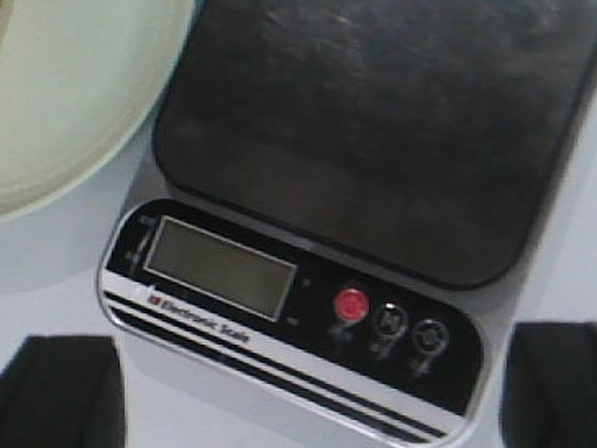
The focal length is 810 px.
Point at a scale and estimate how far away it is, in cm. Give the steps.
Pixel: (399, 43)
Edge pixels: (182, 53), (548, 191)
Size in the image = sqrt((548 - 182)^2 + (191 - 53)^2) = 391 px
Physical size: about 13.6 cm
Depth = focal length * physical size / size in the image = 810 * 13.6 / 391 = 28.2 cm
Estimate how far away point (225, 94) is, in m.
0.290
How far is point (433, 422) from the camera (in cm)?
27.3
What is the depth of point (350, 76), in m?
0.282
